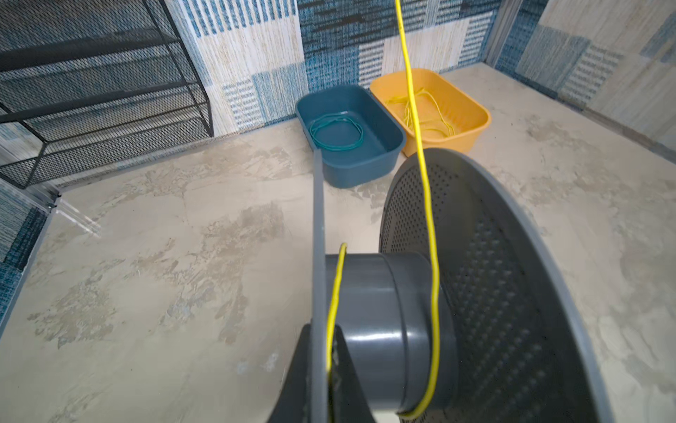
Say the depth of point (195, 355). 30.3cm
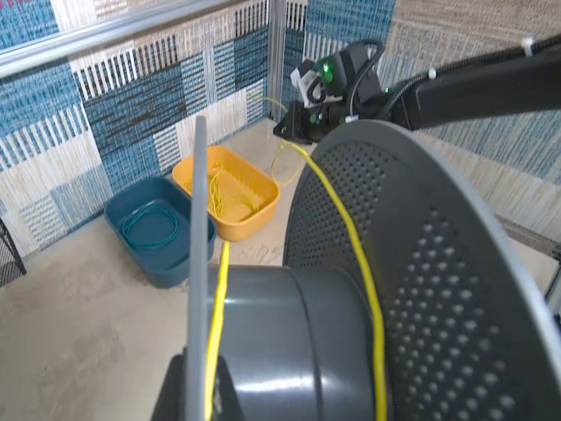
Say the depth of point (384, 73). 82.7cm
